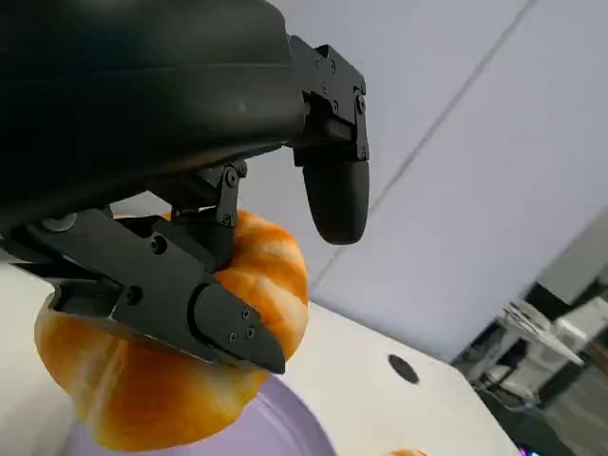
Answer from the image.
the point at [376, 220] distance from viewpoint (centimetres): 58
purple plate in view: true
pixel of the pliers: pliers not found
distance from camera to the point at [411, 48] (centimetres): 47
